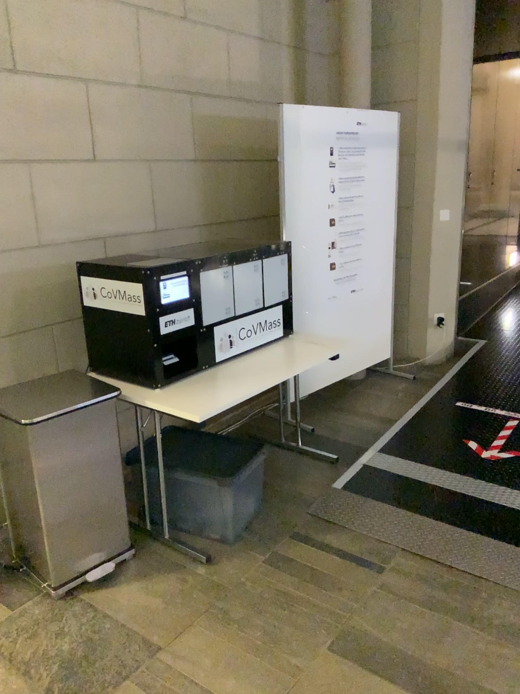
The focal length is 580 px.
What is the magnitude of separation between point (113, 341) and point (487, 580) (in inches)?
70.8

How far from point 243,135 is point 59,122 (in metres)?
1.49

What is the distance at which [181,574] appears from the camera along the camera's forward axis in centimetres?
235

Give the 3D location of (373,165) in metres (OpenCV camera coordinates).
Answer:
(0.80, -1.21, 4.01)

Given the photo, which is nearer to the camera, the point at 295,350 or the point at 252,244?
the point at 295,350

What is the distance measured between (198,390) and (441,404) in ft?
6.63

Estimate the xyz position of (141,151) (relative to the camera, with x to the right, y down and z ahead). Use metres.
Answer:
(-0.66, -1.05, 3.25)

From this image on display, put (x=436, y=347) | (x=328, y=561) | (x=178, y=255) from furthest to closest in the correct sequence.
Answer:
(x=436, y=347)
(x=178, y=255)
(x=328, y=561)

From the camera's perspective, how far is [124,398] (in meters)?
2.38

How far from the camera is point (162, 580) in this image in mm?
2326

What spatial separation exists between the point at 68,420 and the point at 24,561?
74cm

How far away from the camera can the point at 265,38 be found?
13.1 ft

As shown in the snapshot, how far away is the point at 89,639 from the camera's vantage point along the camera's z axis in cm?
203

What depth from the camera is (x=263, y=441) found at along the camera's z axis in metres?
3.47

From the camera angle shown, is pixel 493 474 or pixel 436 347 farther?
pixel 436 347

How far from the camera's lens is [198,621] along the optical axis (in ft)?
6.88

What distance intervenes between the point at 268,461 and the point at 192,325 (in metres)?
1.10

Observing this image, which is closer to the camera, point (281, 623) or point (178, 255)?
point (281, 623)

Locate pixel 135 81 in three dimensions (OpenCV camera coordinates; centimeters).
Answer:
(-67, -140, 314)

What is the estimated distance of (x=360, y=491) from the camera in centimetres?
289

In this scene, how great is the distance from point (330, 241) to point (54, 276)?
1745 millimetres

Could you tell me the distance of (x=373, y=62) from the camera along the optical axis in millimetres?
4285

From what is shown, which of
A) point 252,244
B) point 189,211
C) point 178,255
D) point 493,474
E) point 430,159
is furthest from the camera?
point 430,159
